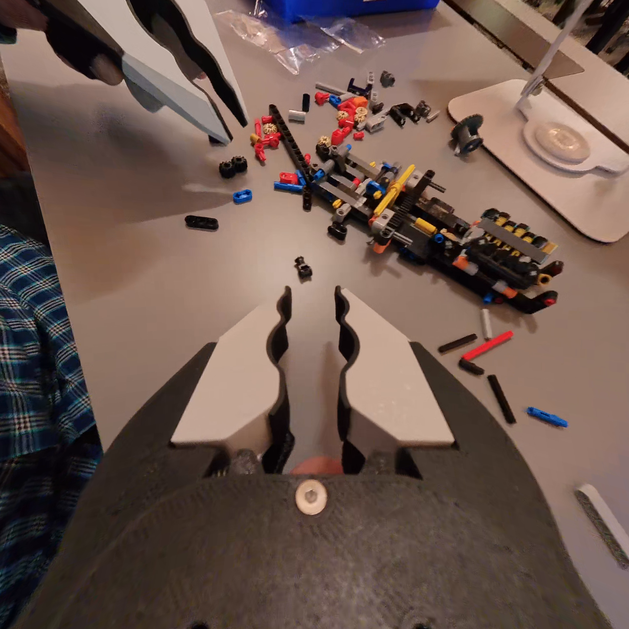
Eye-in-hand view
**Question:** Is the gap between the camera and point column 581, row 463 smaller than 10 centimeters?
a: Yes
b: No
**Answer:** b

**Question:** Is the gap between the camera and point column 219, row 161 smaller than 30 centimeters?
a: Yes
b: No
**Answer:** a

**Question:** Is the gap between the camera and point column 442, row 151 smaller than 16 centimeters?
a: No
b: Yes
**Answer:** a

